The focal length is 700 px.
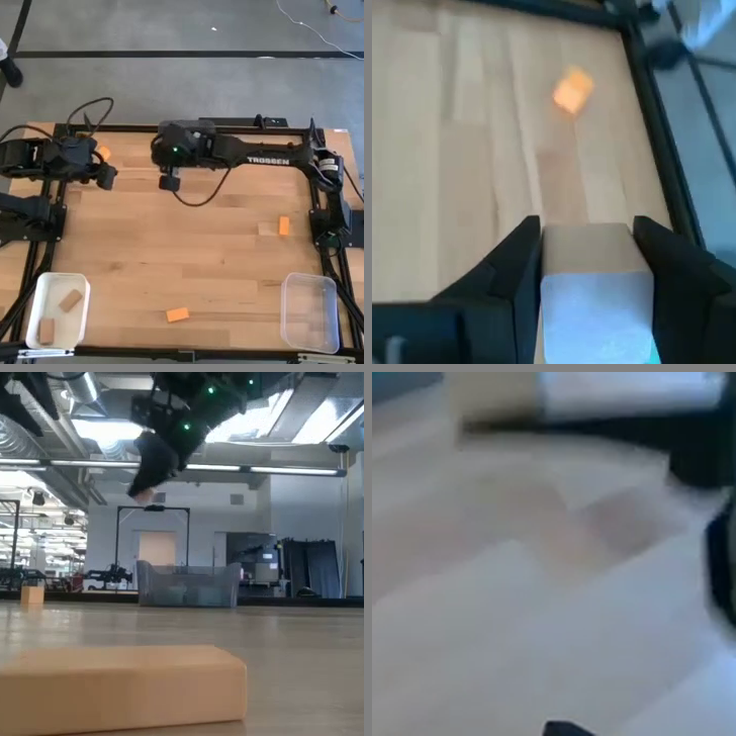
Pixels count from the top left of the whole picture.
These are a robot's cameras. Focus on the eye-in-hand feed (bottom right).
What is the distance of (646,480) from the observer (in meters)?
0.578

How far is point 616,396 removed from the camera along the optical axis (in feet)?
1.931

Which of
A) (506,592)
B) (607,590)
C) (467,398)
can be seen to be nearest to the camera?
(467,398)

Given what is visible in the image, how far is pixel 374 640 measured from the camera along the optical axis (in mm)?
385

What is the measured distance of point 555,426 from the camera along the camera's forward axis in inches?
9.05

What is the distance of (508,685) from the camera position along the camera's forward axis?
1.423 feet

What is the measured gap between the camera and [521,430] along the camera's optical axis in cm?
23.3

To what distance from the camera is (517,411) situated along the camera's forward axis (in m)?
0.233

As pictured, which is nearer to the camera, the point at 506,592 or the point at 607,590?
the point at 506,592

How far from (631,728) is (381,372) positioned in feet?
0.915

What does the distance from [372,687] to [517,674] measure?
100 mm

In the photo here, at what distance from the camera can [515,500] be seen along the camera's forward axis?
1.597 ft

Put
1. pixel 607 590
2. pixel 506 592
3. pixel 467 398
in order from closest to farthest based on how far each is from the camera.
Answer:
pixel 467 398
pixel 506 592
pixel 607 590

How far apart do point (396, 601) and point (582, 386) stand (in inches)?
9.79

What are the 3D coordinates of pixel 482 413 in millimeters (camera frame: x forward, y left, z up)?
(234, 24, 45)

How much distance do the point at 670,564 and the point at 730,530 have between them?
1.080 ft

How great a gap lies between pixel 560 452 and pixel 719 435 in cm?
31.9

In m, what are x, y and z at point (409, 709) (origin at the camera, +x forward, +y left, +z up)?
(0.384, 0.080, -0.087)

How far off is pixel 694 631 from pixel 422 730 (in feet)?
0.805

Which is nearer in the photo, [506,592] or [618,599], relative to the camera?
[506,592]

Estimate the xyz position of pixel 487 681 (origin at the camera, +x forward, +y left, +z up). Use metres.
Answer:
(0.424, 0.040, -0.077)

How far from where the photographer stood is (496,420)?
0.233 meters
